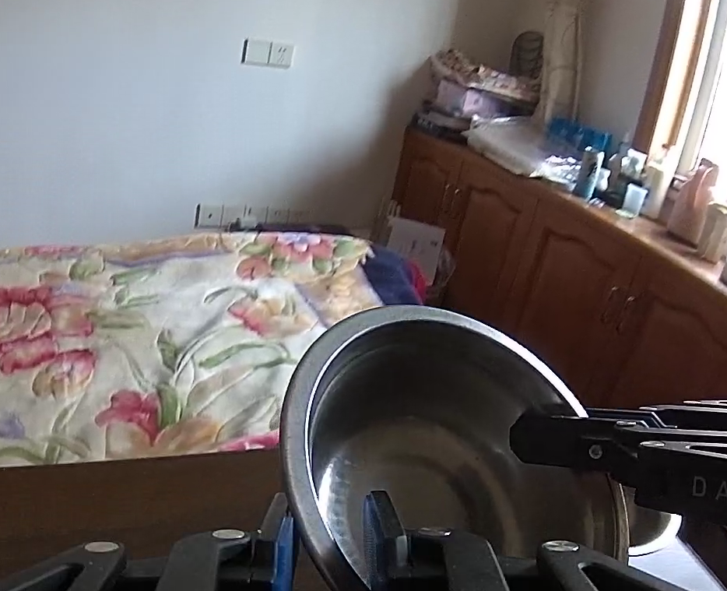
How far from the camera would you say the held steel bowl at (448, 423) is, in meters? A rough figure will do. 0.2 m.
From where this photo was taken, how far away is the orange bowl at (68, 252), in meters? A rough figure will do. I can't answer that: there isn't an orange bowl in the photo.
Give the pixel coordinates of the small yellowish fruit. This image doesn't seem to have a small yellowish fruit in it.
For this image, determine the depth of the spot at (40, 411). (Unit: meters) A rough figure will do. 0.7 m.
